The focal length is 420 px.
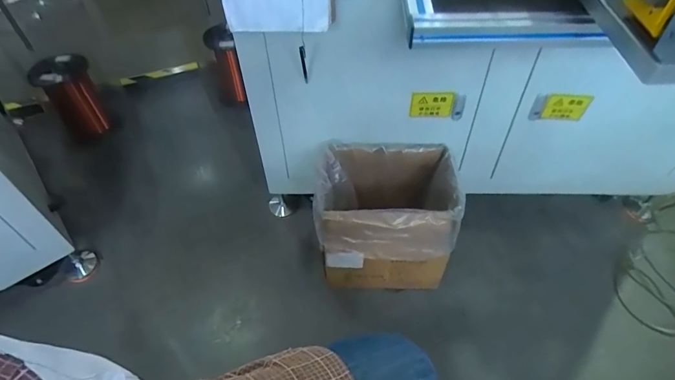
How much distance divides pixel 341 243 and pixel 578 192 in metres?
0.794

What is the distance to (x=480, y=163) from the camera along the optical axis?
3.976ft

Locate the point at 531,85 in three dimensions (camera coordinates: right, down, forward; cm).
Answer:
(46.9, -25.2, 100.8)

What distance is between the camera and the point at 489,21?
659mm

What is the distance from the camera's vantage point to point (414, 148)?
1.151 meters

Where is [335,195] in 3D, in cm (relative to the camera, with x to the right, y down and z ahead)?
(-0.6, 1.6, 118.4)

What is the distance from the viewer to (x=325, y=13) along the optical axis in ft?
2.742

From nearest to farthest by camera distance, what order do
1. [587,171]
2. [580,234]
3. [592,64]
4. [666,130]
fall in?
[592,64], [666,130], [587,171], [580,234]

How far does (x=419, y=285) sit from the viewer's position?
120.6 centimetres

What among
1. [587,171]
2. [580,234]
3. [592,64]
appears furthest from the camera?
[580,234]

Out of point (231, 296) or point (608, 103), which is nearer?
point (608, 103)

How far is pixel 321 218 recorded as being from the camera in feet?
3.308

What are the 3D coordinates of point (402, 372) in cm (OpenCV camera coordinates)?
(7.1, 20.1, 45.9)

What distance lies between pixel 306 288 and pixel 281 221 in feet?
0.792

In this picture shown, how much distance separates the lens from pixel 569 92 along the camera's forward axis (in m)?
1.022

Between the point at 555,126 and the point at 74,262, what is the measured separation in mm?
1418

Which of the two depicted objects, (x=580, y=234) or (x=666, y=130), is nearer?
(x=666, y=130)

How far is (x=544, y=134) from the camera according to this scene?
3.685 ft

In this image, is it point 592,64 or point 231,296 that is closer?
point 592,64

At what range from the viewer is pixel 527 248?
1401 millimetres

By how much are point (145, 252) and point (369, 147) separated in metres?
0.816

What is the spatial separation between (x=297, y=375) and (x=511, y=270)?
118.8cm

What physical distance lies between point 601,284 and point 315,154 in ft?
2.973
